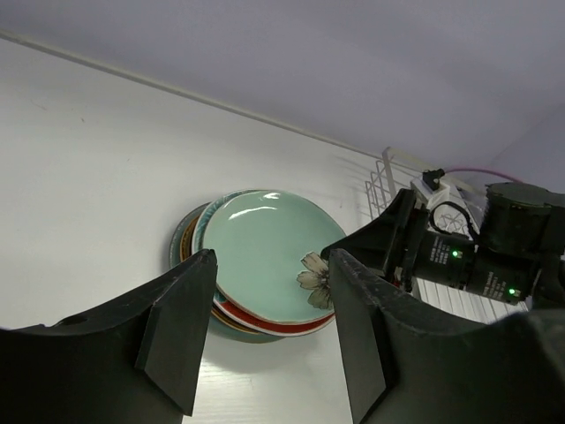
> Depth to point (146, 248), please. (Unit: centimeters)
43.1 cm.
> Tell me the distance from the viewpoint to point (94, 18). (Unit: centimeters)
57.0 cm.
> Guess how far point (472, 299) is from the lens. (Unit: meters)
0.680 m.
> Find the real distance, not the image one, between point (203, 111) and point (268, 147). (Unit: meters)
0.141 m.
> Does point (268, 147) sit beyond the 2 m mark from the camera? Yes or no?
No.
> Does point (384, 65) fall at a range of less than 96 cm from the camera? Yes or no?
Yes.
